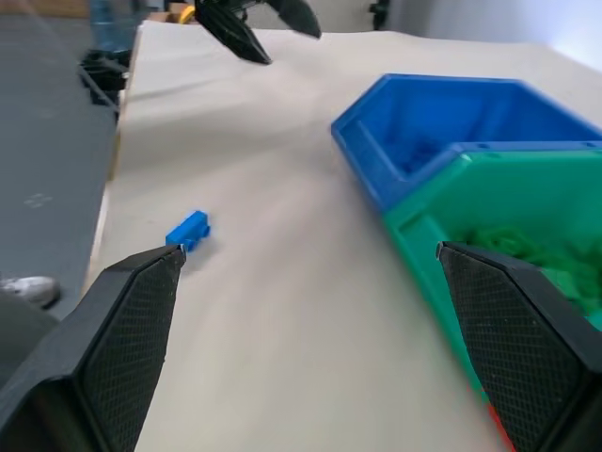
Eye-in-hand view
Question: Which lies at a shorter distance from the camera: pixel (116, 305) or pixel (438, 222)?
(A) pixel (438, 222) (B) pixel (116, 305)
Answer: (B) pixel (116, 305)

Question: Can you tell how far pixel (166, 324) is from the camera?
(A) 31.8 centimeters (B) 4.6 centimeters (C) 8.7 centimeters (D) 16.7 centimeters
Answer: (C) 8.7 centimeters

Question: Is pixel (527, 414) further back in the scene than pixel (456, 150)?
(A) No (B) Yes
Answer: (A) No

Question: how far the blue block @ (187, 231) from pixel (166, 324)
(A) 3.1 centimeters (B) 5.3 centimeters (C) 15.4 centimeters (D) 9.0 centimeters
Answer: (C) 15.4 centimeters

Question: What's the camera depth reading for the blue block @ (187, 231)?
(A) 23.6 centimeters (B) 12.1 centimeters (C) 90.3 centimeters (D) 46.1 centimeters
Answer: (A) 23.6 centimeters

Question: Of pixel (392, 91) and pixel (238, 241), which lies nearer to the camera?
(A) pixel (392, 91) (B) pixel (238, 241)
Answer: (B) pixel (238, 241)

Question: Distance between pixel (456, 150) and pixel (392, 91) please
(A) 5.3 centimeters (B) 11.1 centimeters
Answer: (B) 11.1 centimeters

